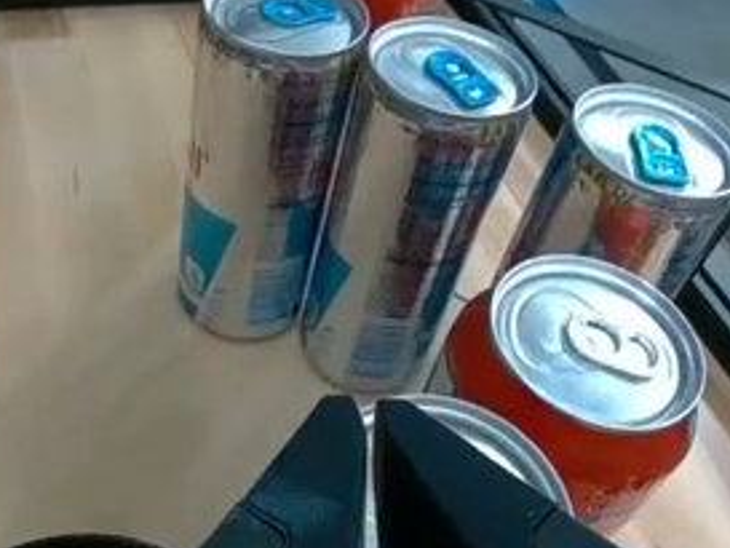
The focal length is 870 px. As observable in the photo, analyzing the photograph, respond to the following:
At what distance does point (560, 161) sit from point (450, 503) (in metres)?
0.201

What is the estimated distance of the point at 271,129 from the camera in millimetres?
271

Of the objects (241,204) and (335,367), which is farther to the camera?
(335,367)

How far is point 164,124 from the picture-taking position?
1.641 feet

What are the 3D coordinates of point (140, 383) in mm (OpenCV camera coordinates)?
(-85, 41, 323)

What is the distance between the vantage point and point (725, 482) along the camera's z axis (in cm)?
40.3

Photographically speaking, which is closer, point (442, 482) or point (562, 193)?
point (442, 482)

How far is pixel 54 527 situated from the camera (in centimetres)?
27.8

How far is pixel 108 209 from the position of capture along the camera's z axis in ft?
1.455

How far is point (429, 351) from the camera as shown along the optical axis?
346 mm

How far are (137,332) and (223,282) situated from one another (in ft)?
0.151

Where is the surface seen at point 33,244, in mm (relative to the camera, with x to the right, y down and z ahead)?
(-164, -15, 417)

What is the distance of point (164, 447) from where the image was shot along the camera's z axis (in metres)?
0.307

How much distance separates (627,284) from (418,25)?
0.108 metres

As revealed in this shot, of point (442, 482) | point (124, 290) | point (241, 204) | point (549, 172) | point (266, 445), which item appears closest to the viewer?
point (442, 482)

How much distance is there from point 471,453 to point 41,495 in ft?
0.779

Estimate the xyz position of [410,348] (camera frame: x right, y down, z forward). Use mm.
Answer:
(16, 28, 323)

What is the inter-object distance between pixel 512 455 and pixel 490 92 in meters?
0.120

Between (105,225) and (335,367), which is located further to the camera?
(105,225)

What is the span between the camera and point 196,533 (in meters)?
0.287

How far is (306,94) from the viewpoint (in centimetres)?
26.3

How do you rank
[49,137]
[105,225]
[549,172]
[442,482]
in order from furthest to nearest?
1. [49,137]
2. [105,225]
3. [549,172]
4. [442,482]
